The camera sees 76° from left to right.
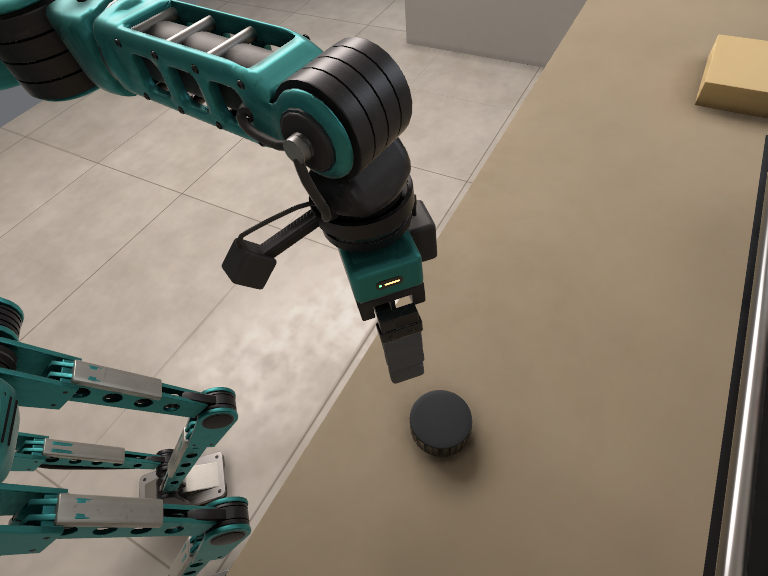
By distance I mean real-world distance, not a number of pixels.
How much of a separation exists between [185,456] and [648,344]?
89.0 cm

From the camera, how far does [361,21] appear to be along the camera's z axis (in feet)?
8.989

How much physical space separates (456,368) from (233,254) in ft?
0.977

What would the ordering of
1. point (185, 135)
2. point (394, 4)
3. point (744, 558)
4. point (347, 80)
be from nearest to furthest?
point (347, 80) → point (744, 558) → point (185, 135) → point (394, 4)

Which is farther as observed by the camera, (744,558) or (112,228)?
(112,228)

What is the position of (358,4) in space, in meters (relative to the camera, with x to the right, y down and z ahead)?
(-0.149, -1.662, 2.878)

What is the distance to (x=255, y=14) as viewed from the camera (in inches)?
114.66

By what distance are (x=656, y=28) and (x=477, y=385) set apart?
2.760 ft

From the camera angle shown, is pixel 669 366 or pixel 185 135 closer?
pixel 669 366

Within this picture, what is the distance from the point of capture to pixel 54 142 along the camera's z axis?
2.249 metres

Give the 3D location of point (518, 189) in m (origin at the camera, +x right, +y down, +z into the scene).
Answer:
(0.190, -0.139, 0.694)

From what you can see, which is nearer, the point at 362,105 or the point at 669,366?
the point at 362,105

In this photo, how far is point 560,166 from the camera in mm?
716

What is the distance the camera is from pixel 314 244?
171.5cm

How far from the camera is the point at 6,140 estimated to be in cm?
229.4

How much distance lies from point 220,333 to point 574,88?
117.5cm

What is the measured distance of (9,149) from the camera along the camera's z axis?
7.365 ft

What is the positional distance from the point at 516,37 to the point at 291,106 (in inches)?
92.56

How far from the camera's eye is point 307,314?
60.34 inches

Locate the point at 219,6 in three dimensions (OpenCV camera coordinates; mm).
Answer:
(-1014, -1736, 3027)

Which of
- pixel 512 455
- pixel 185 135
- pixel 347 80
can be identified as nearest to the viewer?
pixel 347 80

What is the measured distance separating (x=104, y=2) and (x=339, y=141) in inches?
8.93

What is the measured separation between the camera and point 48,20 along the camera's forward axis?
35.9 cm
